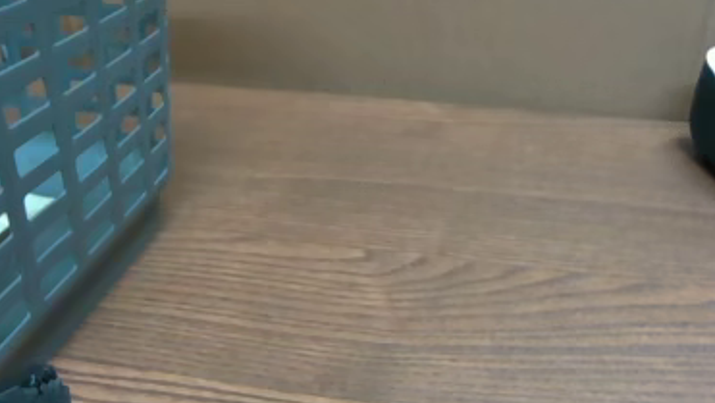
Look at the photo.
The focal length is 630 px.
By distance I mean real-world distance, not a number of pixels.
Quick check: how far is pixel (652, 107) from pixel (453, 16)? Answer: about 210 millimeters
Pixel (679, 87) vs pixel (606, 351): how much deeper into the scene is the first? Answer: about 236 millimeters
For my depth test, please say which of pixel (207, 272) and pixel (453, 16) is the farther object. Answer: pixel (453, 16)
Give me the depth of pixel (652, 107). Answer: about 583 millimeters
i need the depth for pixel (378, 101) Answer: about 623 millimeters
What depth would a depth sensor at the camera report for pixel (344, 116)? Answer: about 592 millimeters
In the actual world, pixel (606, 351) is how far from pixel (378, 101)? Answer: about 361 millimeters
